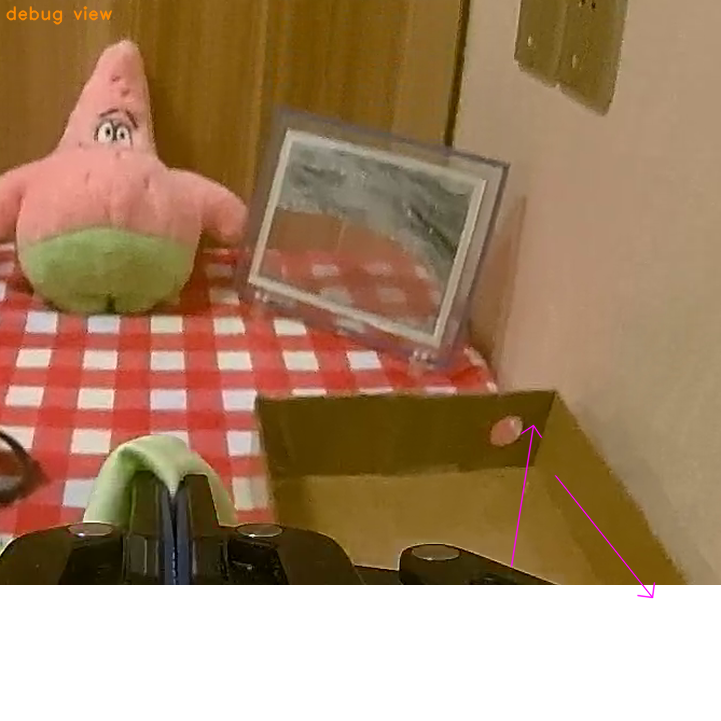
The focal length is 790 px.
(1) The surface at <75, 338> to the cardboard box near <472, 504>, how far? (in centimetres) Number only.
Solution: 34.9
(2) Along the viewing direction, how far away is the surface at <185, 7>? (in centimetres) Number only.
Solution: 72.1
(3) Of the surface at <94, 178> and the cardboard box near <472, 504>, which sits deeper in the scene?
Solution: surface at <94, 178>
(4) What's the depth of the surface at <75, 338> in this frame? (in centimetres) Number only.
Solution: 63.9
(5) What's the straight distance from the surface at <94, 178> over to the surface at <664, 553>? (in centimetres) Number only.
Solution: 51.2
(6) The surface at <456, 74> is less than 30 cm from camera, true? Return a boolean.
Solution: False
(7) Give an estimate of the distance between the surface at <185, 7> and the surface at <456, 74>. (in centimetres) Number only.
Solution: 28.0
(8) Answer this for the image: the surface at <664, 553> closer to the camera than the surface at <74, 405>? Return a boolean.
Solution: True
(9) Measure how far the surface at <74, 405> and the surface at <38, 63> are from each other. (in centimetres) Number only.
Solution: 36.0
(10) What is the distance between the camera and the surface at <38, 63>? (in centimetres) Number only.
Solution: 71.3
